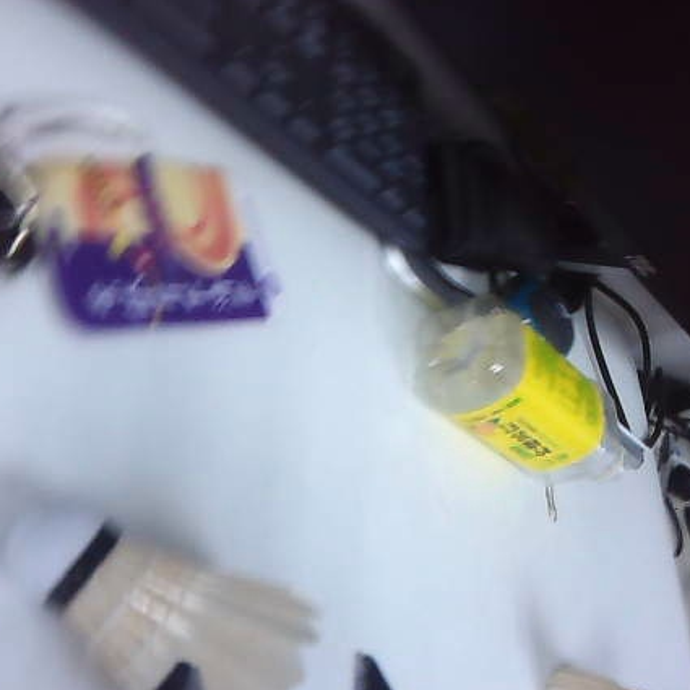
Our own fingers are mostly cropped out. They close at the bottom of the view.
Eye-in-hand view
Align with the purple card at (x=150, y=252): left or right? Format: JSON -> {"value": "left"}
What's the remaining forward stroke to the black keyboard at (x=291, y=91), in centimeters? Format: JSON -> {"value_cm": 29.9}
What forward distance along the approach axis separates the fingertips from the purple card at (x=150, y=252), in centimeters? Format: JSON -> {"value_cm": 19.9}
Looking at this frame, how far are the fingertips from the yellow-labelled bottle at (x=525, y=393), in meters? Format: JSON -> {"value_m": 0.298}
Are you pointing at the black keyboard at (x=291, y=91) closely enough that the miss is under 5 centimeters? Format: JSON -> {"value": true}
